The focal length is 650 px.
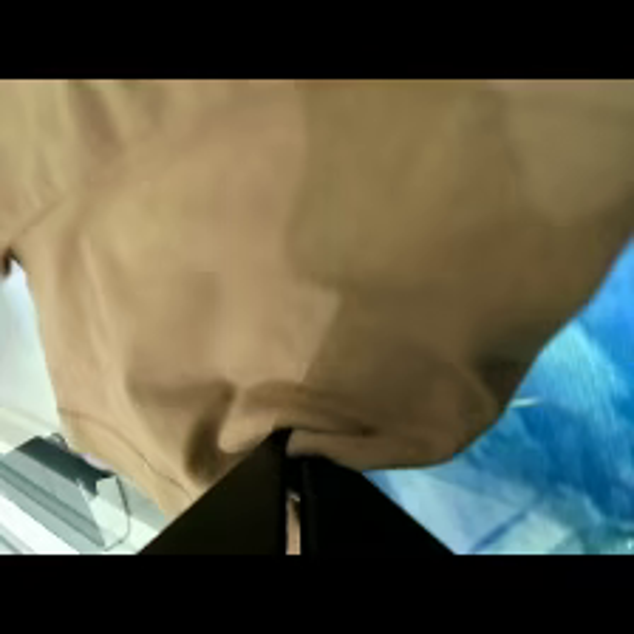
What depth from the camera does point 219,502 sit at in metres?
0.117

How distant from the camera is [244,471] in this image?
13.1 cm

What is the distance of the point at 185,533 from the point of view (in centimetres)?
10.6

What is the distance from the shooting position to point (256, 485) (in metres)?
0.125

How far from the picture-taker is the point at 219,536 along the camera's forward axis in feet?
0.345

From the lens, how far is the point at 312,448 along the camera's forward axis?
0.476ft

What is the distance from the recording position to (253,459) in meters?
0.138
